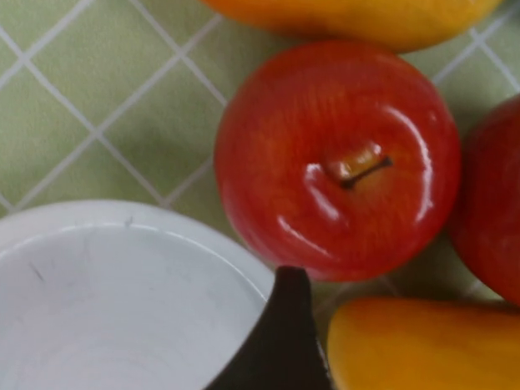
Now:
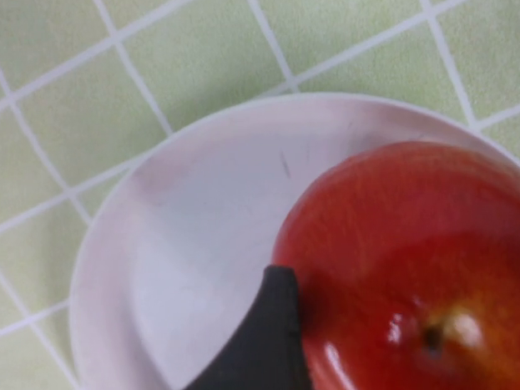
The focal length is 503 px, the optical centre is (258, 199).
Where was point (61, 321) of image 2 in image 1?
out of view
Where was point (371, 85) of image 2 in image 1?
[75, 195]
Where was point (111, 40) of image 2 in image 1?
out of view
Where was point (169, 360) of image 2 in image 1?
out of view
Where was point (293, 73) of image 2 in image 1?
[11, 203]
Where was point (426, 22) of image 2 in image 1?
[96, 139]
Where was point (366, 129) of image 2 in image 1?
[76, 230]
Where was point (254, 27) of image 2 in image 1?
out of view
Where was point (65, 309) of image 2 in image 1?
out of view
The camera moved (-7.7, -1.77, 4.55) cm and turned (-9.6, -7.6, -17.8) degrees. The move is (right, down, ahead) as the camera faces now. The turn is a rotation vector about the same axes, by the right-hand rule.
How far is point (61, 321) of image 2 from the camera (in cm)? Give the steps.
Same point in image 1: out of view, so can't triangulate
Depth by eye: about 22.0 cm
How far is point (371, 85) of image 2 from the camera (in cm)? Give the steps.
Same point in image 1: (75, 195)
Lens distortion: small
Corrected for the turn = (75, 195) rotated by (9.6, 7.6, 17.8) degrees = (166, 67)
Parallax in x = 166 - 371 = -205 px
Pixels from centre = 166 - 258 = -92 px
Depth = (focal length * move right - pixels from centre * move ahead) / parallax = (503 * (-7.7) - (-92) * 4.55) / (-205) = (-3873.1 - (-418.6)) / (-205) = -3454.5 / (-205) = 16.9 cm
